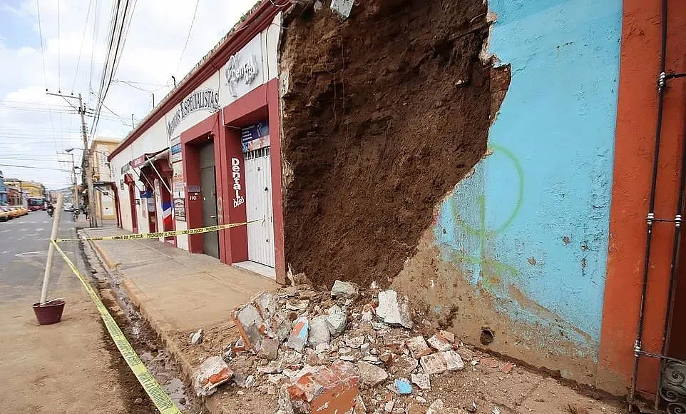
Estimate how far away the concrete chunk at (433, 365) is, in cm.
252.9
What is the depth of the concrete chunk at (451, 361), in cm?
254.3
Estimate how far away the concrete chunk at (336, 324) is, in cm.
302.9
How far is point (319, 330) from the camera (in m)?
2.924
